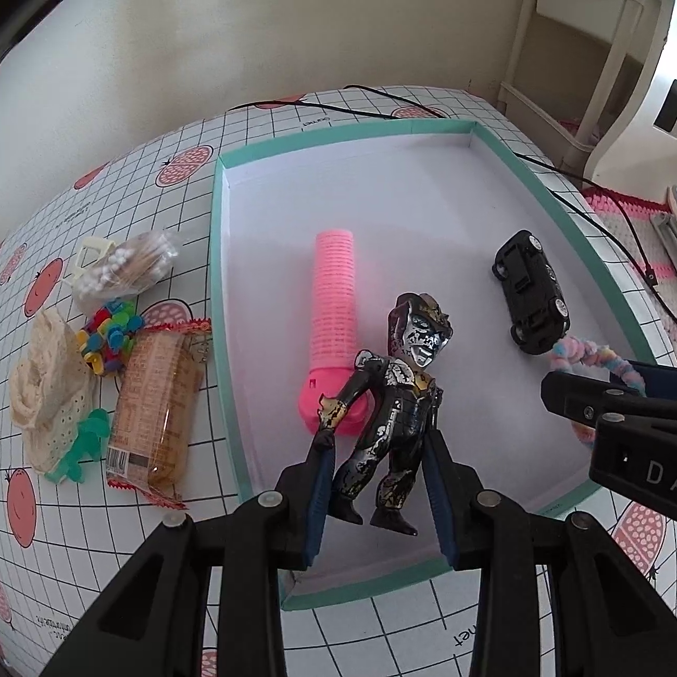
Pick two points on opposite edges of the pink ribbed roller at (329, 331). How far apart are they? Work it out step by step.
Real span: about 2.1 cm
Endpoints: (311, 329), (356, 334)
Apparent span = sqrt((356 - 311)^2 + (334 - 329)^2) = 45 px
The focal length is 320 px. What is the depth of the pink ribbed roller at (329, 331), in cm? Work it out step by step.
Distance = focal length * real span / apparent span = 320 * 2.1 / 45 = 14.9 cm
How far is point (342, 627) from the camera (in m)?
0.112
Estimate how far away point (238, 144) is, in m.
0.248
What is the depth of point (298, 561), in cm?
6.3
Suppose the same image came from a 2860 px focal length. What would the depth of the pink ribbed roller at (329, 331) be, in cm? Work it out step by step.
Distance = focal length * real span / apparent span = 2860 * 2.1 / 45 = 133.5 cm
